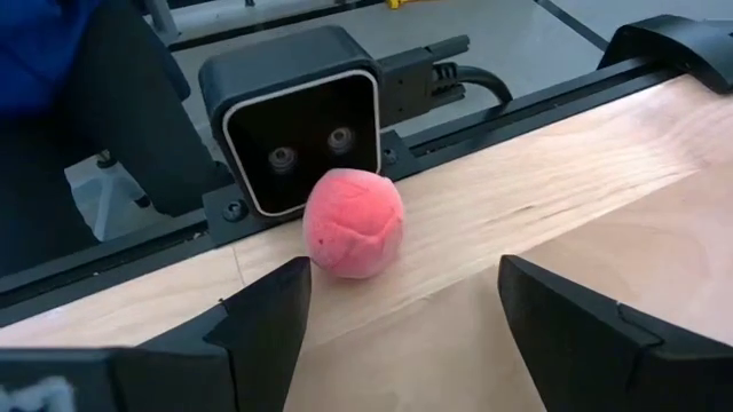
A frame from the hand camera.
depth at the pink ball at [353, 222]:
102 millimetres.
the pink ball at [353, 222] width estimate:
29 millimetres.
